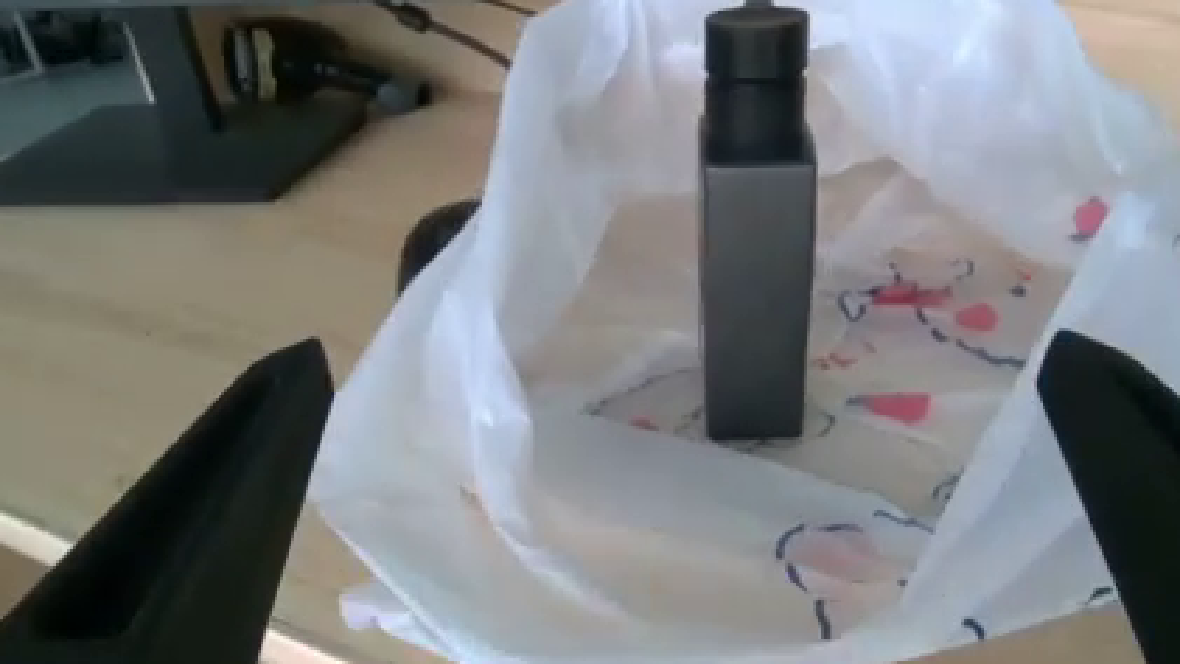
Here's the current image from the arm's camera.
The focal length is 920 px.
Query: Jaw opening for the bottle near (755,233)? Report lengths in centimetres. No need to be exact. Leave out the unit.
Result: 3
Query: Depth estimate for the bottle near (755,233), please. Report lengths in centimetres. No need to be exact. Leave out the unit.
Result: 28
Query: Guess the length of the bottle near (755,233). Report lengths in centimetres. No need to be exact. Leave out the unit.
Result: 14
